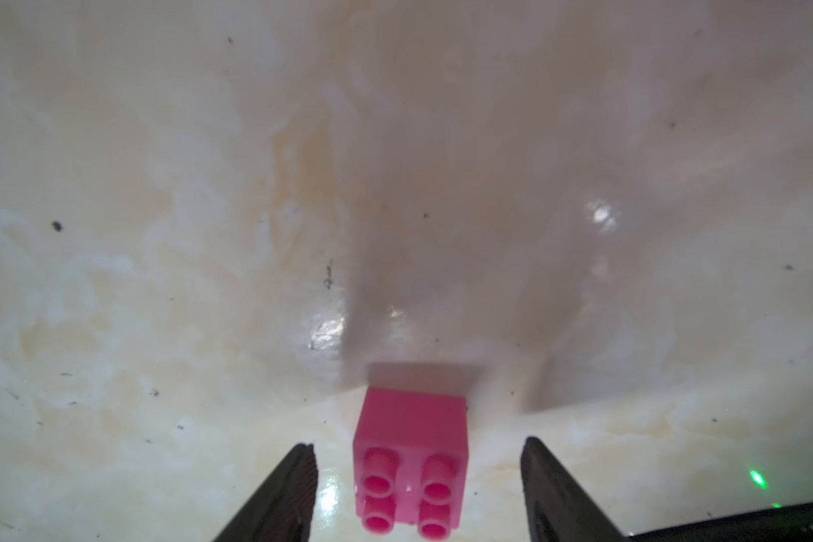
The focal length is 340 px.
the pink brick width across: 3 centimeters
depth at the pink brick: 10 centimeters
